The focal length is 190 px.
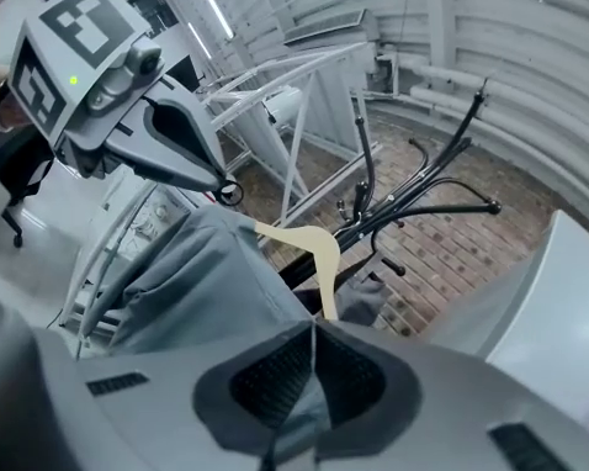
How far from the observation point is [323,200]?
1.09 metres

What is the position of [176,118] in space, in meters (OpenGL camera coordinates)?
(-0.112, 0.105, -0.142)

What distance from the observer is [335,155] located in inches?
48.90

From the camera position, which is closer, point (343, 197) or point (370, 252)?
point (370, 252)

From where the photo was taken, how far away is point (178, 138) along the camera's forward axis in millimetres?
156

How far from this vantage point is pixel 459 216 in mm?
699

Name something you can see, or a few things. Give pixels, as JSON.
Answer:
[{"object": "hanger", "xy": [320, 260]}]

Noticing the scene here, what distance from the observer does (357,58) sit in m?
1.09

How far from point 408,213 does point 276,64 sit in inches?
48.87

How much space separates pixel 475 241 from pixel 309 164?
1.13 m

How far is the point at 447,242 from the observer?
67.8 cm

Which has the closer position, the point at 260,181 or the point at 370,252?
the point at 370,252

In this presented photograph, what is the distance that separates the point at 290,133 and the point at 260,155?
405 millimetres

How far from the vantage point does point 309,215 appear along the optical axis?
3.536 feet

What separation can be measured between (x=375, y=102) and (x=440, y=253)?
4.992 ft

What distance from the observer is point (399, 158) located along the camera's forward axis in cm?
100.9

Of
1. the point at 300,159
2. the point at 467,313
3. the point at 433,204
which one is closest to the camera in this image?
the point at 467,313

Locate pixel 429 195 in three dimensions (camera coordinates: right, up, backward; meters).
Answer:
(0.707, 0.207, -0.815)
